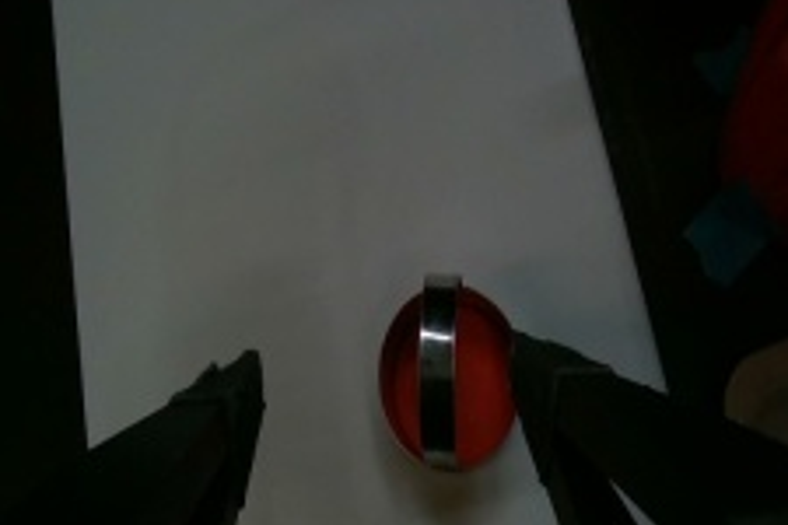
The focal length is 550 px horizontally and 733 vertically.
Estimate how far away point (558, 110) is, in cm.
24.5
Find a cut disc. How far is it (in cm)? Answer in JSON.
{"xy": [488, 383], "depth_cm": 22.2}
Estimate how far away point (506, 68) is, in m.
0.254
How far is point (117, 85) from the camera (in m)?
0.306
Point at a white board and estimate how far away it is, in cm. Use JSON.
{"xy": [295, 138], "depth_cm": 27.5}
